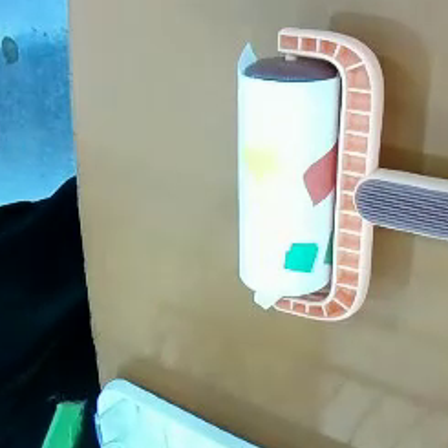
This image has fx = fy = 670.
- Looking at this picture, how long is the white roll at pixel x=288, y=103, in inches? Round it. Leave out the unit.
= 4
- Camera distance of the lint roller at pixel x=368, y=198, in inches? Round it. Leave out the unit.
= 11
